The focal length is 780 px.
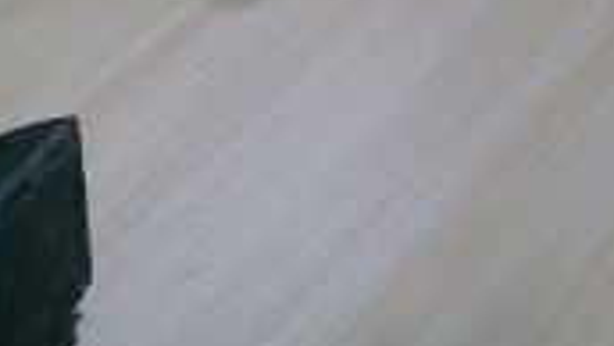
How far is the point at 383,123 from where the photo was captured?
192 millimetres

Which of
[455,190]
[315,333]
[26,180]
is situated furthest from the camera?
[455,190]

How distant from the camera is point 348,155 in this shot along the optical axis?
0.614ft

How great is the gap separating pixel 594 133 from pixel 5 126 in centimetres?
14.5

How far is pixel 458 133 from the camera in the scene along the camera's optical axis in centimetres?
19.1

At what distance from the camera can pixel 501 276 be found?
0.556 ft

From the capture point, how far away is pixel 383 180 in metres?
0.183

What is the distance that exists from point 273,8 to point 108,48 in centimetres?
4.6

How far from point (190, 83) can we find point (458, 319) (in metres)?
0.088

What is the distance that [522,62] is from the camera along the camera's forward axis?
8.06 inches

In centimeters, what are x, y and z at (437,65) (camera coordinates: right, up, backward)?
(3.4, 2.8, -20.3)

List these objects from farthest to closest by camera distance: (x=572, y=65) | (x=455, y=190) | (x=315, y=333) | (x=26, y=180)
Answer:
(x=572, y=65)
(x=455, y=190)
(x=315, y=333)
(x=26, y=180)

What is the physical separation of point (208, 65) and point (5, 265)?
13.0 centimetres

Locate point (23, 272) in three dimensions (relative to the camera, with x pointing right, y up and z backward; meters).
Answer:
(-0.029, -0.010, -0.082)

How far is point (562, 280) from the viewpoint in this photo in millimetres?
169

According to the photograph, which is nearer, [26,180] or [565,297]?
[26,180]

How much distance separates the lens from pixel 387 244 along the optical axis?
174mm

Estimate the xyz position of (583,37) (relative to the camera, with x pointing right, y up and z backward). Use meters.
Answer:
(0.076, 0.037, -0.210)

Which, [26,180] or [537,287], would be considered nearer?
[26,180]

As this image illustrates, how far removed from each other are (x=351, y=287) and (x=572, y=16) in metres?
0.106

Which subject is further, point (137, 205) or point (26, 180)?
point (137, 205)

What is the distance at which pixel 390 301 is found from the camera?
16.6 centimetres

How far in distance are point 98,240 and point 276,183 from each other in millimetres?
42
